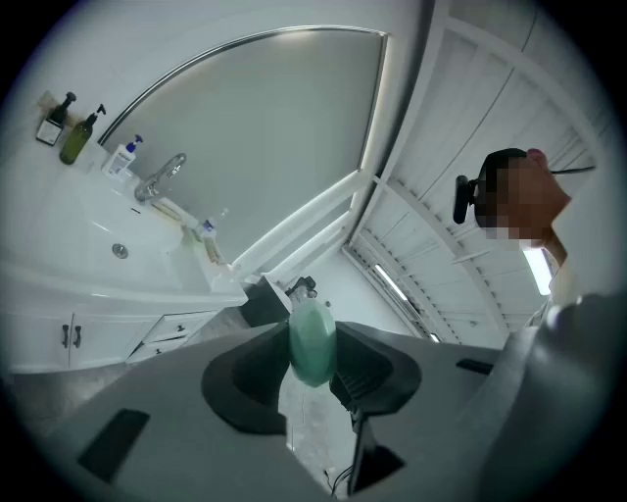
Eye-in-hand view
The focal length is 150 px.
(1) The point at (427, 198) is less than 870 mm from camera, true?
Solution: No
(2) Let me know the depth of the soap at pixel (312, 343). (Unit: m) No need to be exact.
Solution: Around 0.08 m
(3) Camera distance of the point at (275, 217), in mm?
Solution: Around 1557 mm
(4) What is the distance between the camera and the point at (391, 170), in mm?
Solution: Around 1541 mm
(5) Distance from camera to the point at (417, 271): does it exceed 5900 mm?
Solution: No
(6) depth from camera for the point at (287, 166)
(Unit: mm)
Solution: Around 1096 mm
